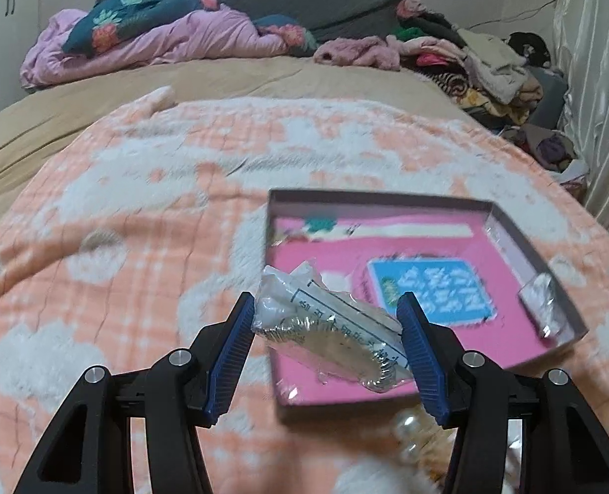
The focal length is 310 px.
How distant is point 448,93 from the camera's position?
52.58 inches

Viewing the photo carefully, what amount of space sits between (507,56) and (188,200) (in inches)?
76.19

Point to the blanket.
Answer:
(103, 287)

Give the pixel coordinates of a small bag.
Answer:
(544, 302)

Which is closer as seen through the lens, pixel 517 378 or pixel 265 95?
pixel 517 378

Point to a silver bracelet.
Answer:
(326, 332)

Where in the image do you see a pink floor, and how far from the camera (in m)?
[499,322], 0.252 m

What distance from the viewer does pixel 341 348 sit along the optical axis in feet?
0.35

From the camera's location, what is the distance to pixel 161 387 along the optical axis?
0.07 meters

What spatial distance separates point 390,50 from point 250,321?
1588 mm

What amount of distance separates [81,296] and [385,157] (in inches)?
19.36

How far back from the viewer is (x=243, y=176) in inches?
15.57

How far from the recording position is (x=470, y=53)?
4.307 feet

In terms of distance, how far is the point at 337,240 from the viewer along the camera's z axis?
1.064ft

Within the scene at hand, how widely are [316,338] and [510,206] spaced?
47.9 cm

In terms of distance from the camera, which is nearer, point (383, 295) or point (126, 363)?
point (126, 363)

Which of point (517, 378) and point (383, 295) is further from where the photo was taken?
point (383, 295)

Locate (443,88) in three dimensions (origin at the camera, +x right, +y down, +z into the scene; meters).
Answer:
(0.725, -0.829, 1.329)

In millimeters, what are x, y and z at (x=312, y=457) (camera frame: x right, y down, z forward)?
(2, 140, 166)

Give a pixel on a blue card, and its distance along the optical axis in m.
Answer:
(430, 292), 0.274 m

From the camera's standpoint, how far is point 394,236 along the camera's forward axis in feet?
1.11

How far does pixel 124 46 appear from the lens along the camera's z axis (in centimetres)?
94.3
